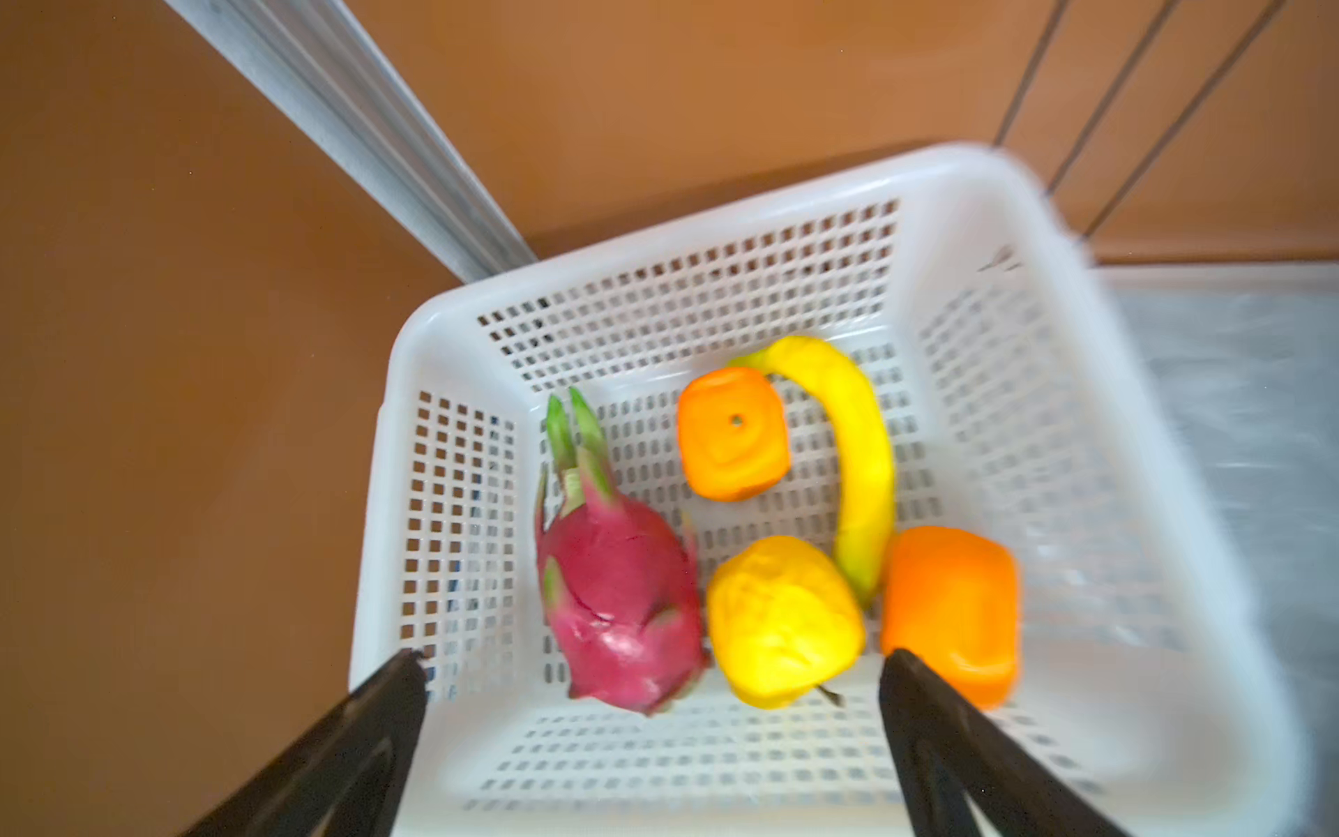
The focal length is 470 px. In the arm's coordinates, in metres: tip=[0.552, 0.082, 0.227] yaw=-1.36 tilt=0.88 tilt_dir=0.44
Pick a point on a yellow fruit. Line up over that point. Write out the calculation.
Yellow fruit: pixel (783, 612)
Spot straight below the gripper: (727, 643)
Offset right in the image ≈ 0.027 m
Offset up in the image ≈ 0.012 m
Image right, in the arm's axes = (cos(yaw), sin(yaw)) = (cos(-1.36), sin(-1.36)) = (0.209, -0.978)
Image up, in the arm's axes = (-sin(yaw), cos(yaw)) = (0.978, 0.209)
Move = offset right · image right + offset up · image up = 0.027 · (0.209, -0.978) + 0.012 · (0.978, 0.209) = (0.017, -0.024) m
Target = tip + move = (0.552, 0.082) + (0.017, -0.024) = (0.569, 0.058) m
Length of the move = √(0.017² + (-0.024)²) = 0.029 m
Lined up before the move (within 0.02 m)? 0.029 ≥ 0.02, so no
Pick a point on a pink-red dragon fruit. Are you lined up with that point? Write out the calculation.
Pink-red dragon fruit: pixel (616, 565)
Spot straight below the gripper: (727, 643)
Offset right in the image ≈ -0.049 m
Offset up in the image ≈ 0.032 m
Image right, in the arm's axes = (cos(yaw), sin(yaw)) = (cos(-1.36), sin(-1.36)) = (0.209, -0.978)
Image up, in the arm's axes = (-sin(yaw), cos(yaw)) = (0.978, 0.209)
Move = offset right · image right + offset up · image up = -0.049 · (0.209, -0.978) + 0.032 · (0.978, 0.209) = (0.021, 0.055) m
Target = tip + move = (0.552, 0.082) + (0.021, 0.055) = (0.573, 0.137) m
Length of the move = √(0.021² + 0.055²) = 0.059 m
Lined up (within 0.02 m)? 0.059 ≥ 0.02, so no
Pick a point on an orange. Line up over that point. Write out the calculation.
Orange: pixel (950, 582)
Spot straight below the gripper: (727, 643)
Offset right in the image ≈ 0.097 m
Offset up in the image ≈ 0.021 m
Image right, in the arm's axes = (cos(yaw), sin(yaw)) = (cos(-1.36), sin(-1.36)) = (0.209, -0.978)
Image up, in the arm's axes = (-sin(yaw), cos(yaw)) = (0.978, 0.209)
Move = offset right · image right + offset up · image up = 0.097 · (0.209, -0.978) + 0.021 · (0.978, 0.209) = (0.041, -0.090) m
Target = tip + move = (0.552, 0.082) + (0.041, -0.090) = (0.593, -0.008) m
Length of the move = √(0.041² + (-0.090)²) = 0.099 m
Lined up before the move (within 0.02 m)? 0.099 ≥ 0.02, so no
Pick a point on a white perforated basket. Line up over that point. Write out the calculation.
White perforated basket: pixel (918, 259)
Spot straight below the gripper: (727, 643)
Offset right in the image ≈ 0.119 m
Offset up in the image ≈ 0.181 m
Image right, in the arm's axes = (cos(yaw), sin(yaw)) = (cos(-1.36), sin(-1.36)) = (0.209, -0.978)
Image up, in the arm's axes = (-sin(yaw), cos(yaw)) = (0.978, 0.209)
Move = offset right · image right + offset up · image up = 0.119 · (0.209, -0.978) + 0.181 · (0.978, 0.209) = (0.202, -0.079) m
Target = tip + move = (0.552, 0.082) + (0.202, -0.079) = (0.754, 0.003) m
Length of the move = √(0.202² + (-0.079)²) = 0.217 m
Lined up before the move (within 0.02 m)? 0.217 ≥ 0.02, so no
